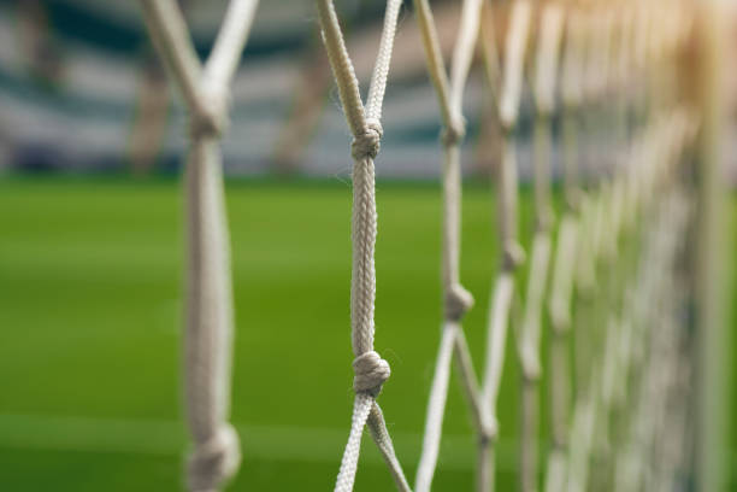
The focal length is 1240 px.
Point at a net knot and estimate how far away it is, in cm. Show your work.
Position in the image: (370, 373)
Edges: (367, 392), (373, 351)
Span in the image = sqrt((373 - 367)**2 + (392 - 351)**2) = 41 px
Physical span ~ 1.2 cm
Distance from the camera = focal length * physical span / span in the image = 1240 * 1.2 / 41 = 36.3 cm
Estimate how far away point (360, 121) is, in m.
0.358
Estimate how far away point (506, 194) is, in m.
0.491
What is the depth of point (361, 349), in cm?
36.0
